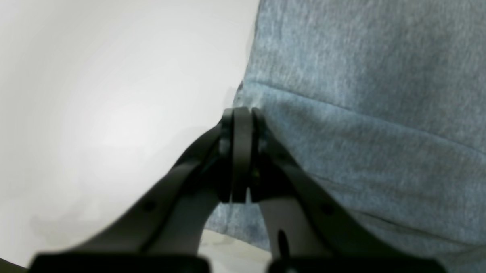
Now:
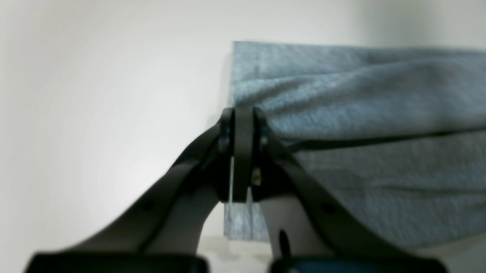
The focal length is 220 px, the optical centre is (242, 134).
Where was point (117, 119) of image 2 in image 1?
[140, 33]
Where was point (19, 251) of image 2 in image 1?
out of view
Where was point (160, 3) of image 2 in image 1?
out of view
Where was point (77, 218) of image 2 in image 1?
[65, 120]
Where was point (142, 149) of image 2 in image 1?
[157, 74]
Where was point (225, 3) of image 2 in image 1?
out of view
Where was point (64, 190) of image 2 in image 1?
[60, 87]
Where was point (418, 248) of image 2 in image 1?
hidden
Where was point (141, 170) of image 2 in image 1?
[149, 95]
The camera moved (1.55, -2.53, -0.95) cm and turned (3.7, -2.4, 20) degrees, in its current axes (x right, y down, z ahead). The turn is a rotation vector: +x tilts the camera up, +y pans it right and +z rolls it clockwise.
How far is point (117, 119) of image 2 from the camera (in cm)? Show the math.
In image 1: (140, 33)
Lens distortion: small
Without the rotation = (140, 33) rotated by (-3.7, 2.4, -20) degrees = (128, 89)
Shift in y = 89 − 119 = -30 px
Pixels from centre = 89 − 134 = -45 px
Depth = (focal length × move down − pixels from centre × move ahead) ÷ shift = (220 × (-2.53) − (-45) × (-0.95)) ÷ (-30) = (-556.6 − 42.75) ÷ (-30) = -599.35 ÷ (-30) = 20.0 cm
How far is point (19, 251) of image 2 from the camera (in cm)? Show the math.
In image 1: out of view, so can't triangulate
Estimated depth ≈ 19.0 cm
